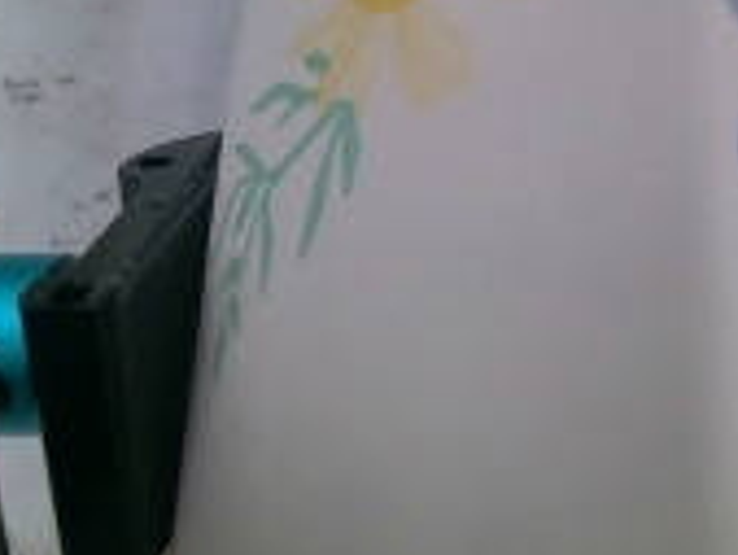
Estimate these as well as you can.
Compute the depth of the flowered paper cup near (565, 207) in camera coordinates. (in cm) 6.1 cm from the camera.
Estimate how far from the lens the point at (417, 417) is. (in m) It's 0.063 m away.
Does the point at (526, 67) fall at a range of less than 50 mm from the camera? No.
